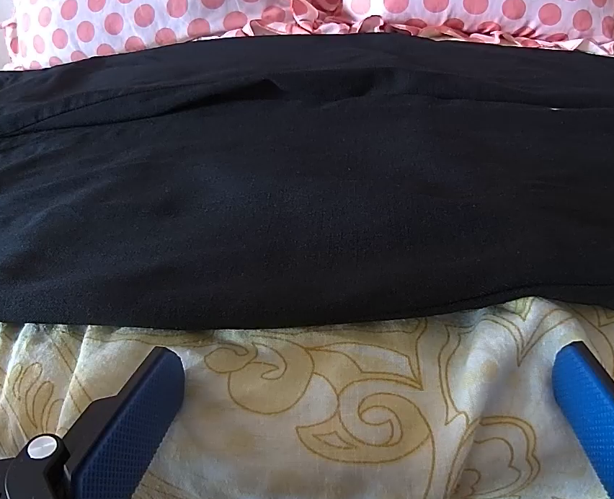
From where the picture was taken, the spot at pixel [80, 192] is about 8.0in away.
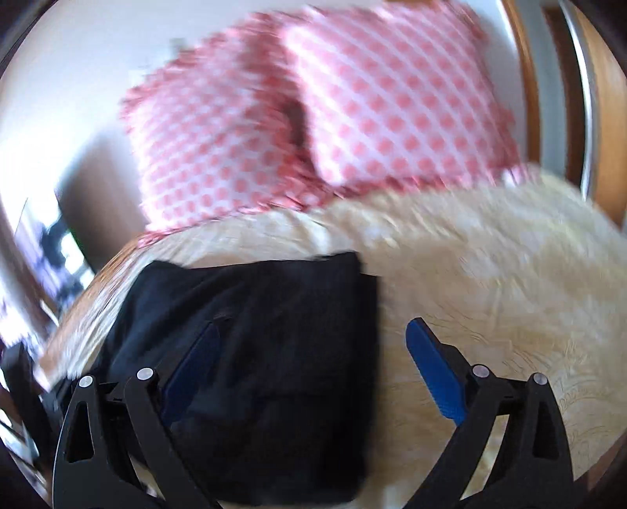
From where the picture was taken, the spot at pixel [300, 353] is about 6.3in away.
